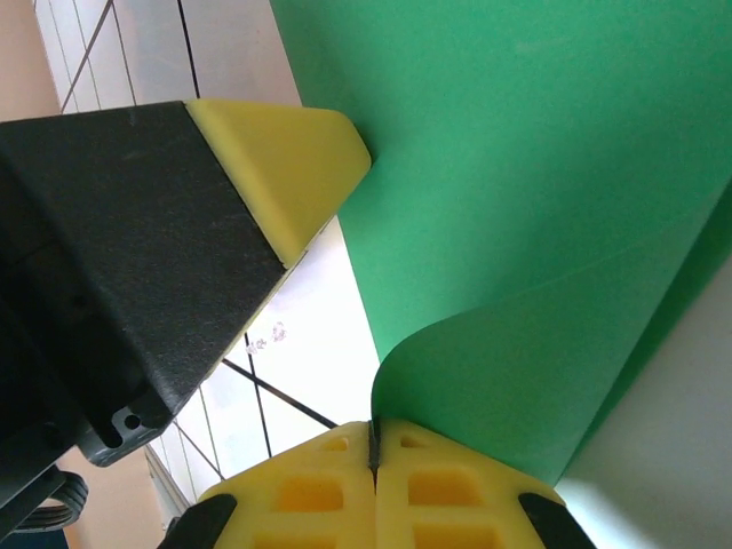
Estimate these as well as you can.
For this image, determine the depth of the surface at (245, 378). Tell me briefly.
It's about 22.3 centimeters away.
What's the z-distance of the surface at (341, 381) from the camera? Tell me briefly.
The surface at (341, 381) sits about 14.9 centimeters away.
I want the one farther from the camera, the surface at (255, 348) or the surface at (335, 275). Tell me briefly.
That would be the surface at (255, 348).
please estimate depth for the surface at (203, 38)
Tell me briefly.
Its depth is about 16.9 centimeters.
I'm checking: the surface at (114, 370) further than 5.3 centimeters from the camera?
yes
